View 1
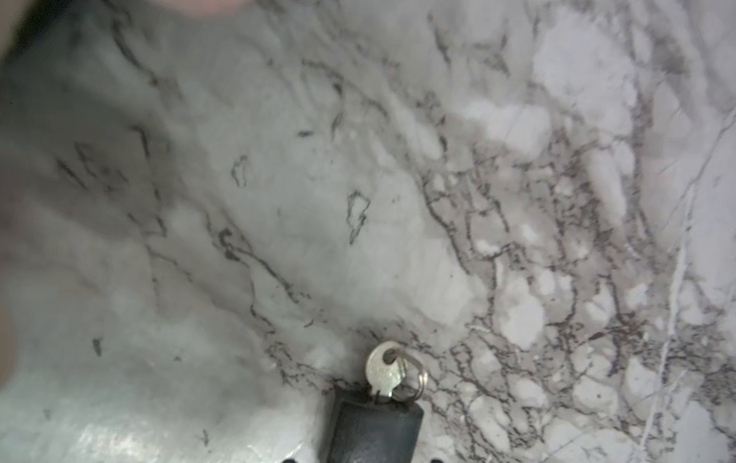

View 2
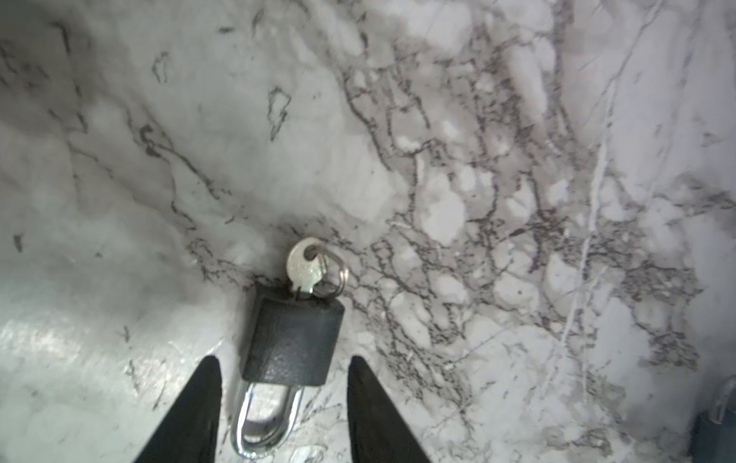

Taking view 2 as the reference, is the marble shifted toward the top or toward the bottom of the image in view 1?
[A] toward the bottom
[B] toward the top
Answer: A
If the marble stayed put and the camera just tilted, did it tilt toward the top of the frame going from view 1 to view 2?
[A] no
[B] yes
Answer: A
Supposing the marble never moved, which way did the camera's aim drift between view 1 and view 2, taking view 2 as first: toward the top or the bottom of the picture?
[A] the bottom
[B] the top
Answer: B
